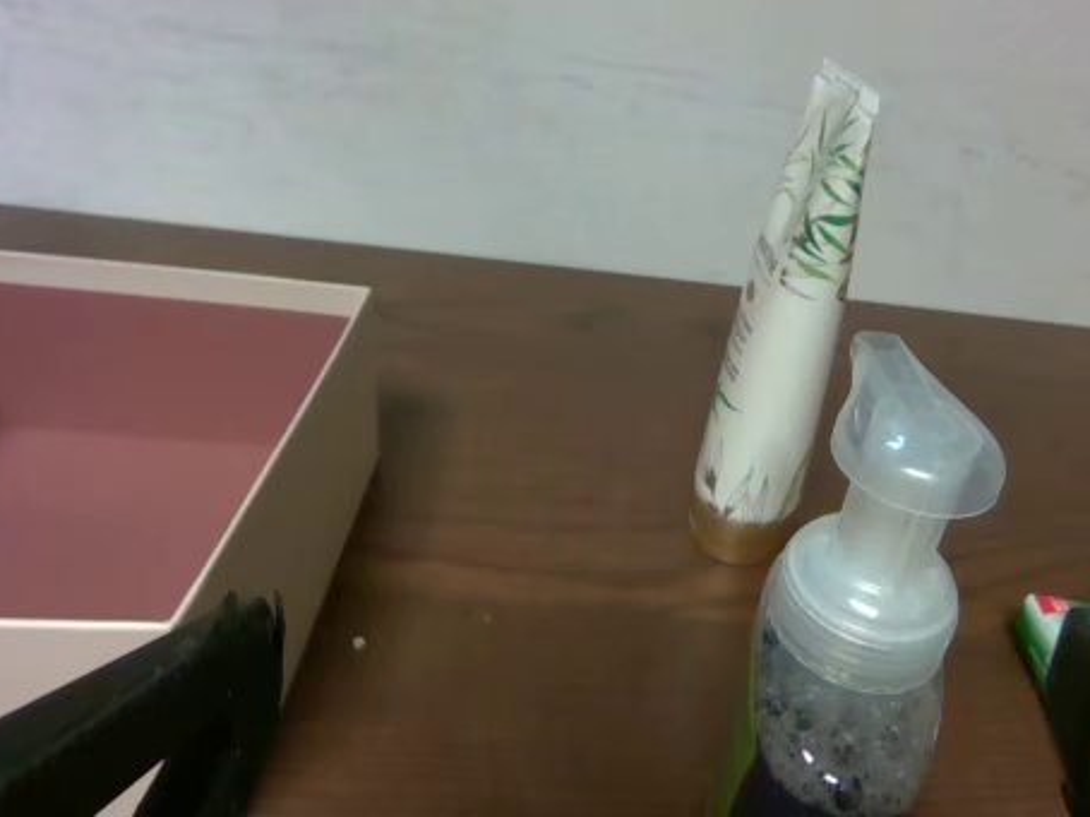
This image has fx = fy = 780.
- After flipping this image so top swaps with bottom, is the white leaf-printed tube near 774,376 on the right or left? Format: JSON
- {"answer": "right"}
- Does the bottle near 858,601 fail to be nearer the lens than the white leaf-printed tube near 774,376? Format: JSON
- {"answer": "no"}
- Which of the bottle near 858,601 or the white leaf-printed tube near 774,376 leaves more empty space between itself and the bottom of the image? Format: JSON
- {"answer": "the white leaf-printed tube"}
